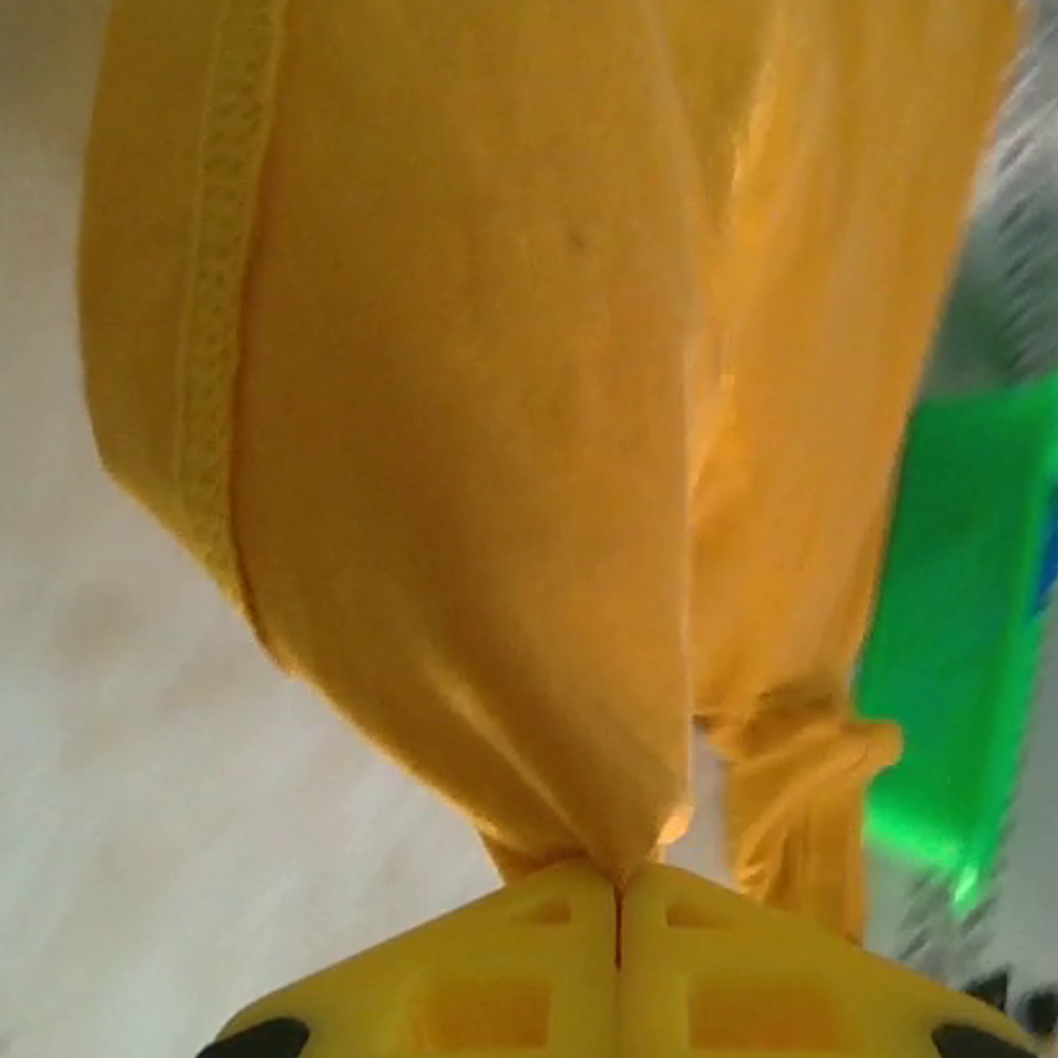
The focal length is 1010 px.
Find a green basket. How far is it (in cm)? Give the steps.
Pixel: (948, 661)
Edges: (909, 864), (1002, 387)
Size in the image = √((1002 - 909)² + (864 - 387)²) = 486 px
Actual size ≈ 32.0 cm
Distance = focal length × actual size / size in the image = 1010 × 32.0 / 486 = 66.5 cm
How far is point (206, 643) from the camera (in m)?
0.18
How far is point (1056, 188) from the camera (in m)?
0.67
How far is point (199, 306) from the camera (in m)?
0.10
